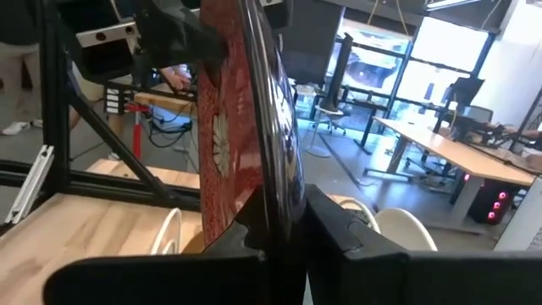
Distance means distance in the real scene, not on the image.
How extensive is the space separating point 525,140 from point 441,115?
2.889ft

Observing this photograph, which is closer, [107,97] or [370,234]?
[370,234]

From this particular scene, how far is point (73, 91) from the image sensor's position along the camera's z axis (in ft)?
1.720

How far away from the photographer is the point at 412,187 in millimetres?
3521

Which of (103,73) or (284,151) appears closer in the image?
(284,151)

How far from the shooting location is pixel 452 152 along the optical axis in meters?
2.698

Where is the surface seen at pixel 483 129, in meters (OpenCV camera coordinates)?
(2.524, -0.250, 3.217)

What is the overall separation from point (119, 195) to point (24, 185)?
0.533 feet

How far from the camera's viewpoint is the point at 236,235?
67mm

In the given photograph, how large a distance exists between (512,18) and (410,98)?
1.813 metres

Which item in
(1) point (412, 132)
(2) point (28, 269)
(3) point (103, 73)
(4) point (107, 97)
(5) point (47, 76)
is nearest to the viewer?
(3) point (103, 73)

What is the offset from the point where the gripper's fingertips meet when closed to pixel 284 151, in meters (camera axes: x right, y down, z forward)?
(-0.006, -0.018, -0.030)

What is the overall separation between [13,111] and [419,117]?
16.919 feet

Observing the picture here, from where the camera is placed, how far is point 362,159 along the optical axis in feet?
12.826

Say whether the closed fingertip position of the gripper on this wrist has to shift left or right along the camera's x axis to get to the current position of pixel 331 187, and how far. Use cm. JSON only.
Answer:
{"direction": "right", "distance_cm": 67.4}

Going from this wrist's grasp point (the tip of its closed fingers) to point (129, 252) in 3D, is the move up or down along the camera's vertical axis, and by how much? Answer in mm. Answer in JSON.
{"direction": "down", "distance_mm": 159}

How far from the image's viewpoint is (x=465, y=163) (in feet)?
7.641

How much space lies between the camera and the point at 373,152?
427.9 centimetres

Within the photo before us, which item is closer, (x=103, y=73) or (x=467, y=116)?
(x=103, y=73)

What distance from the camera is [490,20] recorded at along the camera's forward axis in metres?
4.119

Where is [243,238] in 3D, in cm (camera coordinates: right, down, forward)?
(-0.6, 2.1, 6.5)

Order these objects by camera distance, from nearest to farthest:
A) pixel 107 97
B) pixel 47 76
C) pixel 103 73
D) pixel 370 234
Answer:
pixel 370 234 < pixel 103 73 < pixel 47 76 < pixel 107 97

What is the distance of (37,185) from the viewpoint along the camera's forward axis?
52.6 cm

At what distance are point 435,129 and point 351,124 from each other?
3.860 ft

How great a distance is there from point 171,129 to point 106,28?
6.403 ft

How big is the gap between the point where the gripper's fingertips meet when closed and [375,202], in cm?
309.5

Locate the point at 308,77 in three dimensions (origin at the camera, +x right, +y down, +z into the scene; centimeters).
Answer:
(57.3, -107.1, 404.9)
